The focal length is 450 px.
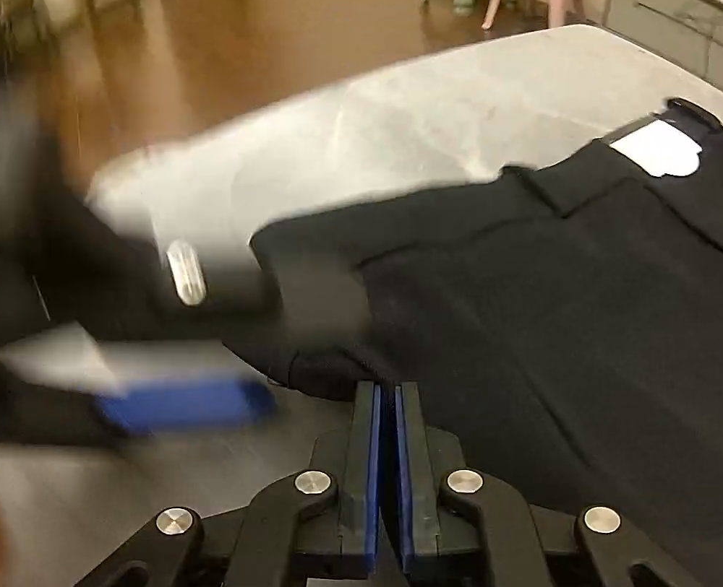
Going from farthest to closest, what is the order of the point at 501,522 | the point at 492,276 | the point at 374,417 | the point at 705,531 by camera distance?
the point at 492,276, the point at 705,531, the point at 374,417, the point at 501,522

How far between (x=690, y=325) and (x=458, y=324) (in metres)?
0.151

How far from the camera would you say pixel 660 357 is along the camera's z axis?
0.210m

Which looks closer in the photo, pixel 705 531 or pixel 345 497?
pixel 345 497

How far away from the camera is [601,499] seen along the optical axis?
16.7 cm

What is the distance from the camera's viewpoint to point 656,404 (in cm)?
19.3

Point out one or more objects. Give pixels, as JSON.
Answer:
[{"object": "table", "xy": [384, 123]}]

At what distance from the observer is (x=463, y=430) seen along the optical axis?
195mm

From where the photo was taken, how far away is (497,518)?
2.64 inches

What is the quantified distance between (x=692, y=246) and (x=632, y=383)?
13.6cm

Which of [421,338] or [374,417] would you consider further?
[421,338]

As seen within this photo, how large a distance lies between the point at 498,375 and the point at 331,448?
13.7 centimetres

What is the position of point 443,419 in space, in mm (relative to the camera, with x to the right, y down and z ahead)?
(37, 59, 199)

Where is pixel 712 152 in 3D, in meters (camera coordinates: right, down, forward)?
(0.351, -0.139, 0.330)

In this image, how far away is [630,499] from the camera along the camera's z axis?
0.540 ft

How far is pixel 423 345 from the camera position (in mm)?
223

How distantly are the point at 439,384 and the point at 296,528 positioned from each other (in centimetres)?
15.0

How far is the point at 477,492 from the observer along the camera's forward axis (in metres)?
0.074
